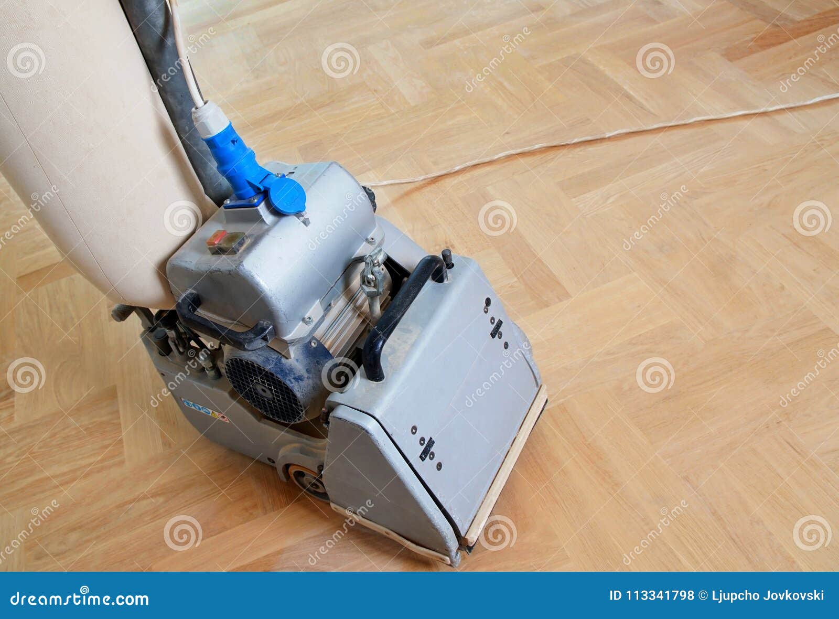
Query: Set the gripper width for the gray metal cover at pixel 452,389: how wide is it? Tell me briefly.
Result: Somewhere near 26 centimetres.
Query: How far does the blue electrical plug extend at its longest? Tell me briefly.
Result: Somewhere around 18 centimetres.
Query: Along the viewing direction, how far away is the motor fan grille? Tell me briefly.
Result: About 141 centimetres from the camera.
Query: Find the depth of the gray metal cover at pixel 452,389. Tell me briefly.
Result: Maybe 142 centimetres.
